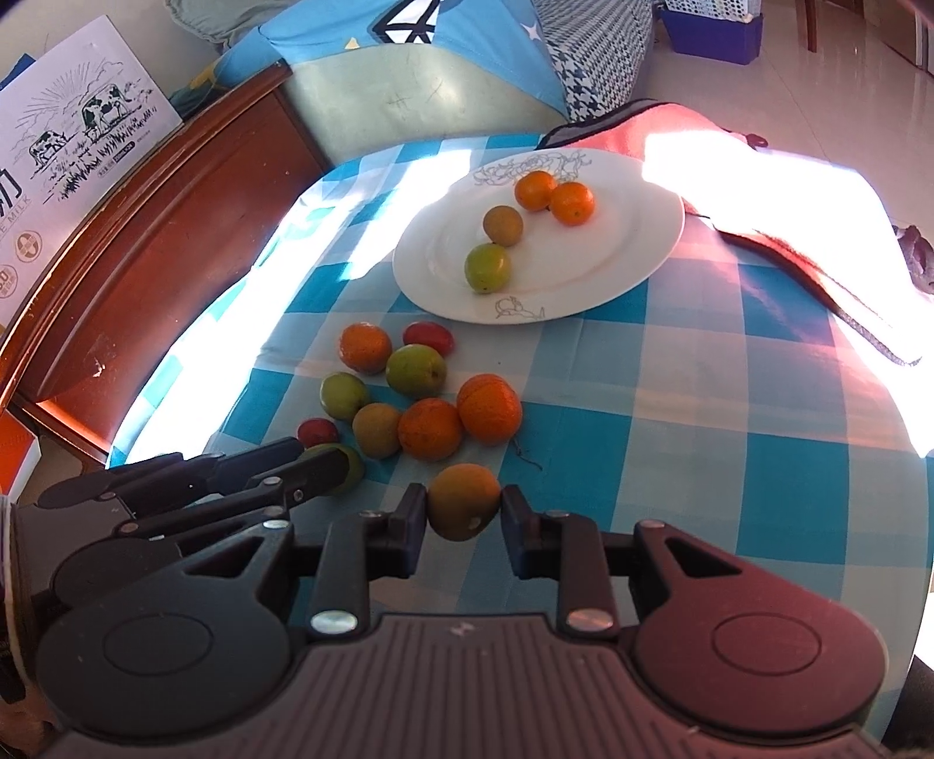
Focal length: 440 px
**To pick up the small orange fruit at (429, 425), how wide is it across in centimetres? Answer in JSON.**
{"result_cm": 3.1}

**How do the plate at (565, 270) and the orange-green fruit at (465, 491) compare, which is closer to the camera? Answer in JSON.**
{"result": "orange-green fruit"}

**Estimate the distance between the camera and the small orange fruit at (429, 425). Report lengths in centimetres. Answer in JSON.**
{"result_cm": 20.0}

